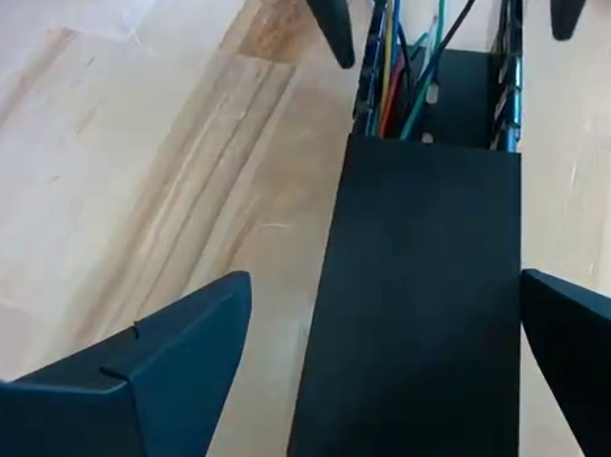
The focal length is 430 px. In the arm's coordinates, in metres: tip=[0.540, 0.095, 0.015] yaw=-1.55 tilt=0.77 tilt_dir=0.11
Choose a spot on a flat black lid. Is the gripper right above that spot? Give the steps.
Flat black lid: at (418, 287)
Going straight down, the gripper lands at: (401, 295)
Offset right in the image ≈ 0.004 m
Offset up in the image ≈ 0.000 m
Image right, in the arm's axes = (cos(yaw), sin(yaw)) = (cos(-1.55), sin(-1.55)) = (0.021, -1.000)
Image up, in the arm's axes = (-sin(yaw), cos(yaw)) = (1.000, 0.021)
Move = offset right · image right + offset up · image up = 0.004 · (0.021, -1.000) + 0.000 · (1.000, 0.021) = (0.000, -0.004) m
New position = tip + move = (0.540, 0.095) + (0.000, -0.004) = (0.540, 0.091) m
Distance to move = √(0.000² + (-0.004)²) = 0.004 m
Lined up (within 0.02 m)? 0.004 < 0.02, so yes
